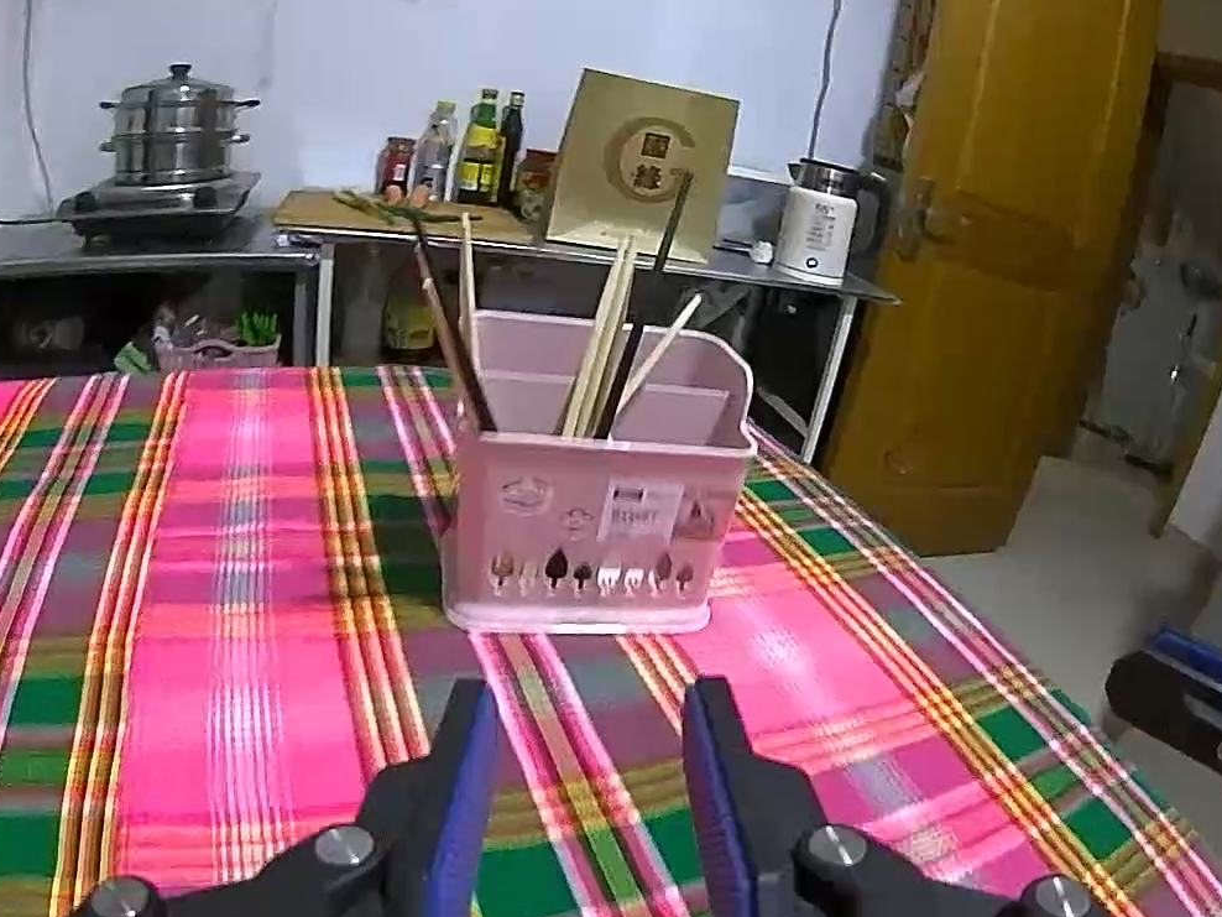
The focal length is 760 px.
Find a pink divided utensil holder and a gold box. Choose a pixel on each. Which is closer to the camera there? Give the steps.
Pink divided utensil holder: at (565, 532), depth ≈ 37.1 cm
Gold box: at (633, 136), depth ≈ 116.6 cm
Depths: 37.1 < 116.6
Closer to the camera: pink divided utensil holder
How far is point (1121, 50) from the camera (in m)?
1.335
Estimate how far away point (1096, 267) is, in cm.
169.3
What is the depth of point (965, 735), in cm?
36.2
